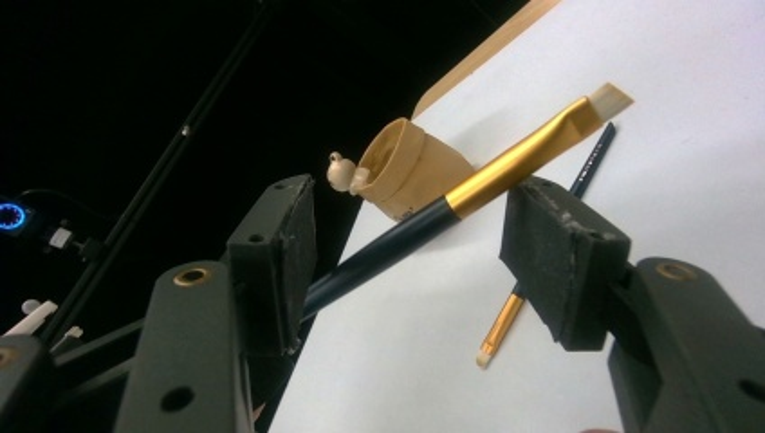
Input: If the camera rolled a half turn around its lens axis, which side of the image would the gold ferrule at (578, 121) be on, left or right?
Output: left
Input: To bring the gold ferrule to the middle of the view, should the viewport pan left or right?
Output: right
